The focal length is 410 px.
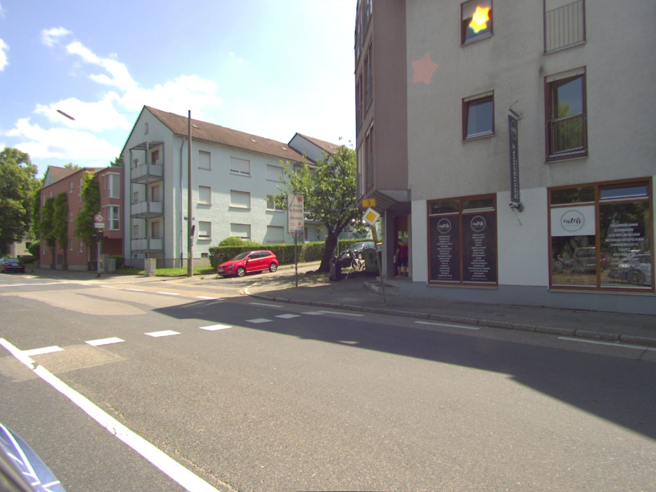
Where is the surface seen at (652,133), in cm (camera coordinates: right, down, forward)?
(730, -245, 893)

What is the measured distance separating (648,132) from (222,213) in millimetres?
29756

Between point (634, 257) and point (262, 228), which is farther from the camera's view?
point (262, 228)

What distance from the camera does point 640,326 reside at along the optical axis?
7.68 metres

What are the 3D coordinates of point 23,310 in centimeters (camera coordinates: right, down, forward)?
(-812, 169, 1124)

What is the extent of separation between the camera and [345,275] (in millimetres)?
20009

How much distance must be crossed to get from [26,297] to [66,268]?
30.9 m

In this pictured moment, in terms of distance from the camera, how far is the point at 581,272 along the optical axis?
10314 mm

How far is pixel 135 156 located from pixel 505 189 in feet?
108

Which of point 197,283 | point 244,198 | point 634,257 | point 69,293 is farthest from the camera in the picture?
point 244,198

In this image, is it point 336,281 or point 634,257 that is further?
point 336,281

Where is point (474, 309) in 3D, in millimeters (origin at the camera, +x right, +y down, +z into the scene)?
(3713, 1563, 10226)

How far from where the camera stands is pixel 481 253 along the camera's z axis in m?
11.6

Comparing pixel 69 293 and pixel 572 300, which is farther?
pixel 69 293

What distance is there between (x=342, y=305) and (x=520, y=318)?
15.9 feet

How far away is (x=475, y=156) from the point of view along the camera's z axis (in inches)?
459

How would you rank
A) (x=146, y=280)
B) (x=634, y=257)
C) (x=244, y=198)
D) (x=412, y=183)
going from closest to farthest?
1. (x=634, y=257)
2. (x=412, y=183)
3. (x=146, y=280)
4. (x=244, y=198)

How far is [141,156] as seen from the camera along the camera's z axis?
3472cm

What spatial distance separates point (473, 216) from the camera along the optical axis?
1177 centimetres

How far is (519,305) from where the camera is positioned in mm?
10605

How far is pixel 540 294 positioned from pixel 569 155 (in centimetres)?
350

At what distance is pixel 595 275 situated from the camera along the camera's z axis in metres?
9.97

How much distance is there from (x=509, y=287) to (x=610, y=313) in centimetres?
250
